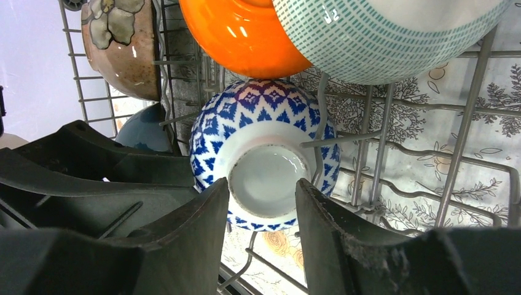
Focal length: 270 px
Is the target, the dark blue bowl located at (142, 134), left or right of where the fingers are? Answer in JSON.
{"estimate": "left"}
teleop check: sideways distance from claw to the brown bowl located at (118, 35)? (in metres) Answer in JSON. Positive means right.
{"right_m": -0.127}
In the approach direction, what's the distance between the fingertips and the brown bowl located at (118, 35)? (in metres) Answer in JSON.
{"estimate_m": 0.145}
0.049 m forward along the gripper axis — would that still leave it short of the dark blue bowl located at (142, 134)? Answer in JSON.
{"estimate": true}
